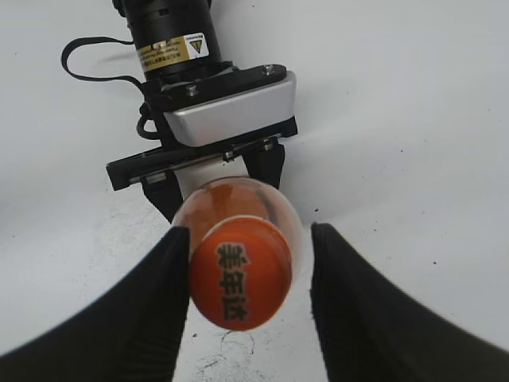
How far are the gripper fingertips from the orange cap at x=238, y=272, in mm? 15 millimetres
